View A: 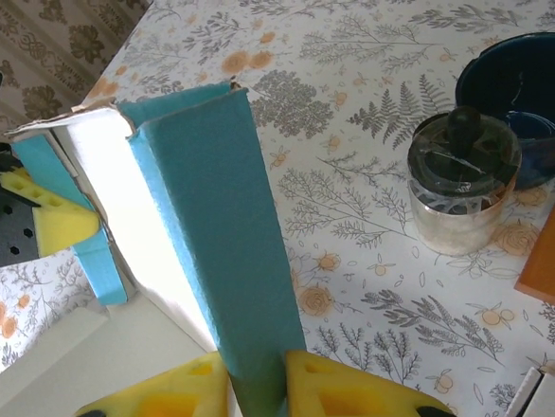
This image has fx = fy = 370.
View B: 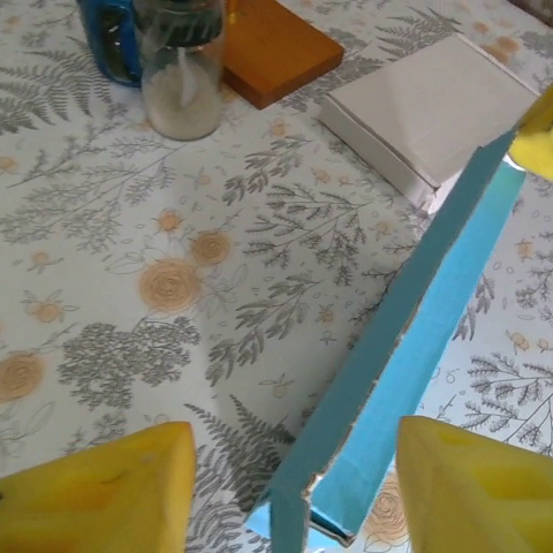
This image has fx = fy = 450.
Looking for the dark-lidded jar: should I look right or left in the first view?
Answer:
right
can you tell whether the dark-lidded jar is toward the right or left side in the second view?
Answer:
left
